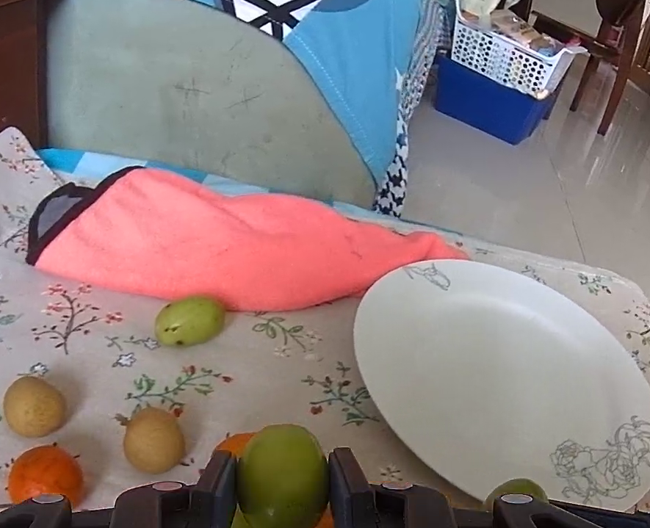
What's farther from the viewpoint: the spot at column 288, row 219 or the spot at column 392, row 360?

spot at column 288, row 219

How much distance separates the camera from the spot at column 501, row 93 (meters)?

1.678

Estimate, in the real 3D scene, the distance from the spot at column 501, row 93 to the spot at column 263, row 220. Answer in meters.

1.550

For my depth test, please say which of the spot at column 263, row 220 and the spot at column 624, row 160 is the farther object.

spot at column 624, row 160

